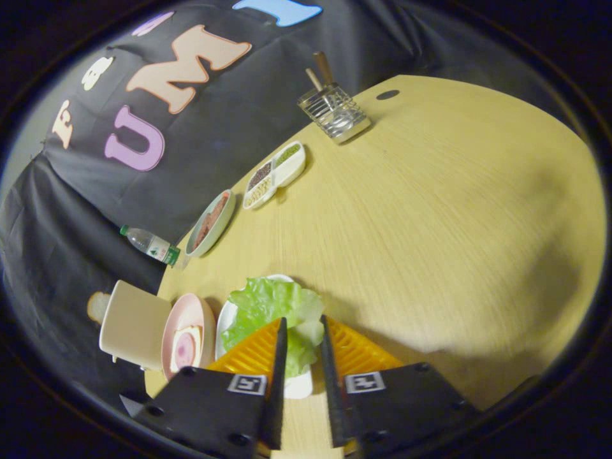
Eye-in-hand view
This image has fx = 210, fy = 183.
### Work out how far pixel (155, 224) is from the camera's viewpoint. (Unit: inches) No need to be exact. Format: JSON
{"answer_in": 34}

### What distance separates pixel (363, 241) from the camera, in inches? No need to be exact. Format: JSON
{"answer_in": 7}

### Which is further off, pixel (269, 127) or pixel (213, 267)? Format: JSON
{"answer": "pixel (269, 127)"}

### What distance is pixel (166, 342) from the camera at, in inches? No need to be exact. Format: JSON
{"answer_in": 11}

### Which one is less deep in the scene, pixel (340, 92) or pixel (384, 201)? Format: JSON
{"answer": "pixel (384, 201)"}

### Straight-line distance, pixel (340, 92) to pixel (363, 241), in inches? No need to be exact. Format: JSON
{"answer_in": 10}

